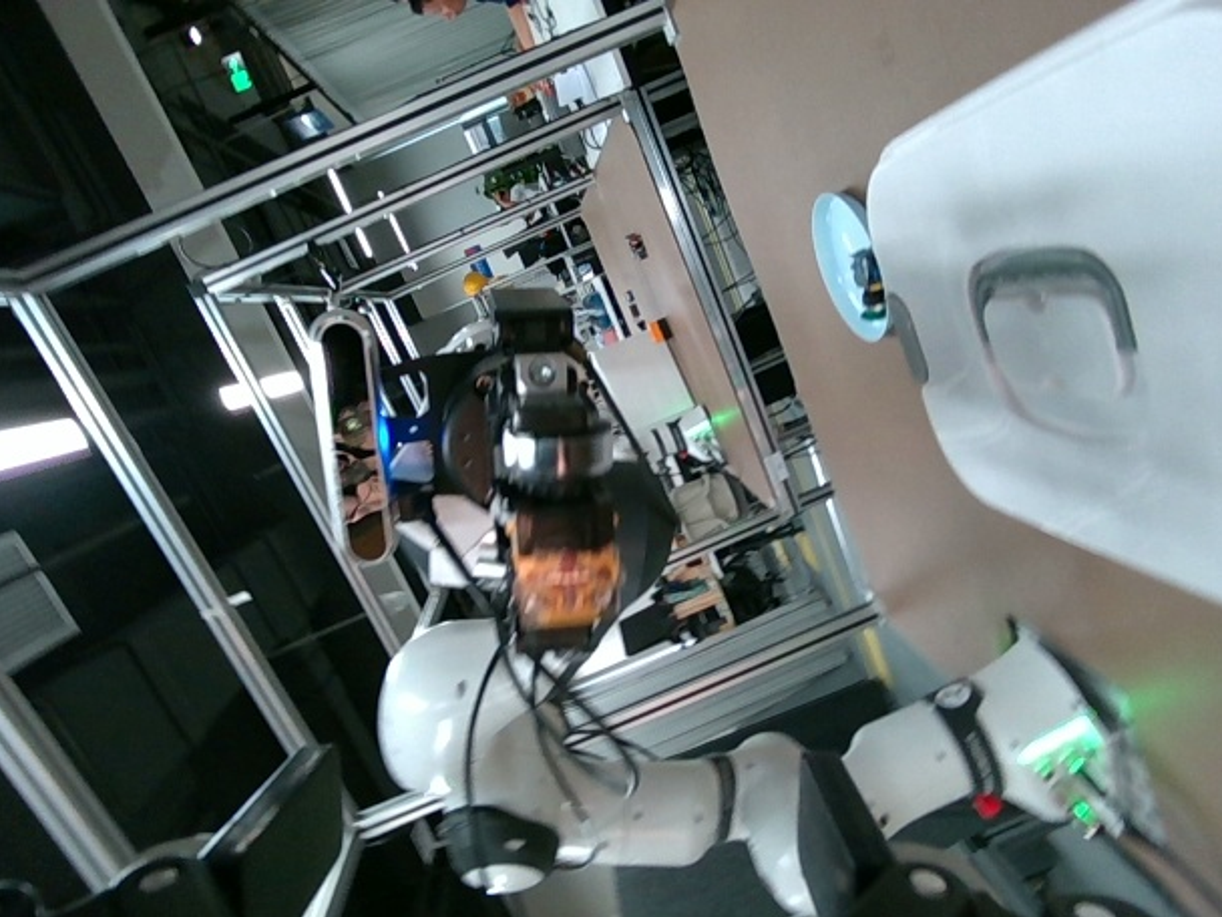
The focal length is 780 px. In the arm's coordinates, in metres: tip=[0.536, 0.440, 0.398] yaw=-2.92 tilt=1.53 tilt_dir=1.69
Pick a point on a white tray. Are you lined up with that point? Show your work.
White tray: at (1104, 300)
Spot straight below the gripper: right of the picture
Offset right in the picture ≈ -0.039 m
Offset up in the picture ≈ -0.159 m
Picture right, in the arm's axes = (cos(yaw), sin(yaw)) = (cos(-2.92), sin(-2.92)) = (-0.976, -0.220)
Picture up, in the arm's axes = (-sin(yaw), cos(yaw)) = (0.220, -0.976)
Move = offset right * picture right + offset up * picture up = -0.039 * (-0.976, -0.220) + (-0.159) * (0.220, -0.976) = (0.003, 0.164) m
Goal = tip + move = (0.536, 0.440) + (0.003, 0.164) = (0.539, 0.604) m
Length of the move = sqrt(0.003^2 + 0.164^2) = 0.164 m
Lined up (within 0.02 m)? 0.164 >= 0.02, so no
